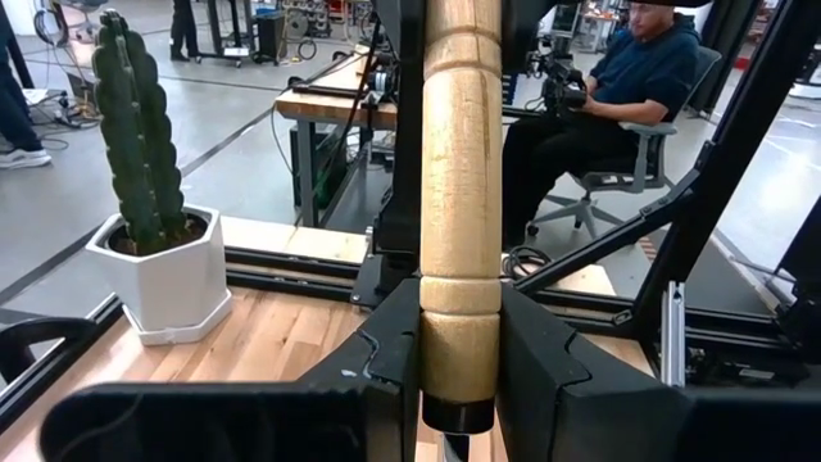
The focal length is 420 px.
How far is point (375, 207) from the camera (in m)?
2.311
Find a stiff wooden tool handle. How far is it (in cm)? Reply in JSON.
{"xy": [459, 289], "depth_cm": 9.0}
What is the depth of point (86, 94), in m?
3.593
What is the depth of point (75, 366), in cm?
48.7
